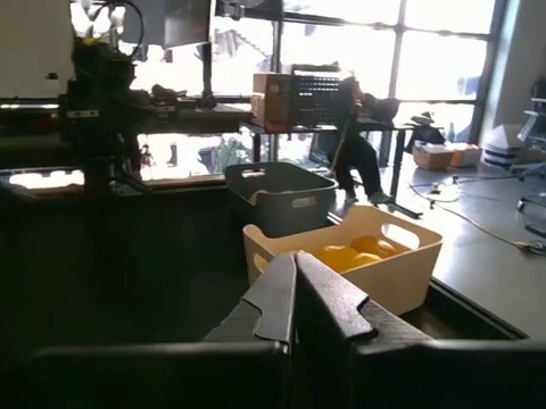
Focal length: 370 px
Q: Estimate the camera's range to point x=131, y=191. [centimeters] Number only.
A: 73.6
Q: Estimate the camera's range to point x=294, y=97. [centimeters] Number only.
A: 251.4
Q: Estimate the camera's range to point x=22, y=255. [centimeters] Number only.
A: 50.1
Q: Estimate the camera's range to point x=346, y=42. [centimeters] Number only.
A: 372.4
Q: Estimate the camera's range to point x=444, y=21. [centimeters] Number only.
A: 408.8
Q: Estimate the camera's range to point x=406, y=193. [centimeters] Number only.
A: 370.8
